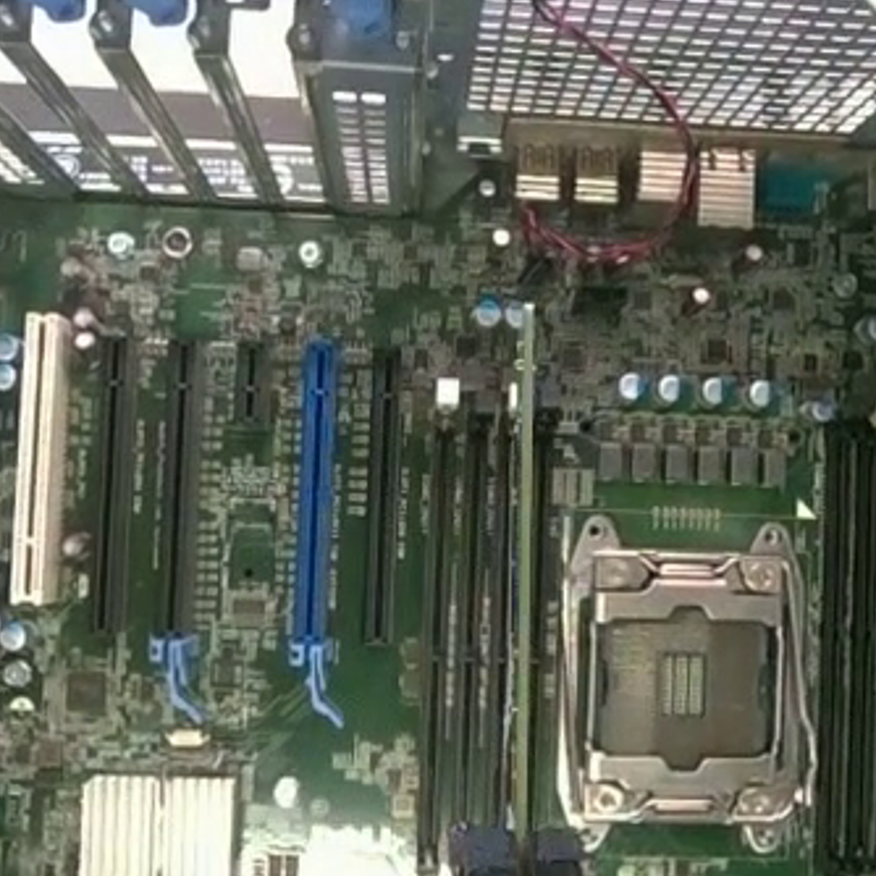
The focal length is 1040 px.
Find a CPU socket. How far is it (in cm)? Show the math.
Position in the image: (683, 698)
Edge pixels: (685, 552), (685, 822)
Size in the image = 822 - 552 = 270 px
Actual size: about 8.3 cm
Depth = focal length * actual size / size in the image = 1040 * 8.3 / 270 = 32.0 cm
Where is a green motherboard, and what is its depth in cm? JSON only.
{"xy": [350, 439], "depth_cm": 32.1}
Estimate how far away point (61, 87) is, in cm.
23.7
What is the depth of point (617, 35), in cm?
24.1
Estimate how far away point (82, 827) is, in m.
0.303
